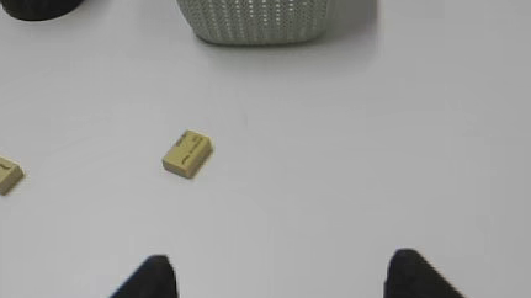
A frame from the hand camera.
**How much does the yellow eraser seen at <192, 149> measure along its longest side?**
around 33mm

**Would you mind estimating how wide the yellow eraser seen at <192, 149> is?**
around 23mm

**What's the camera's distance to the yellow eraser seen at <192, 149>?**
around 418mm

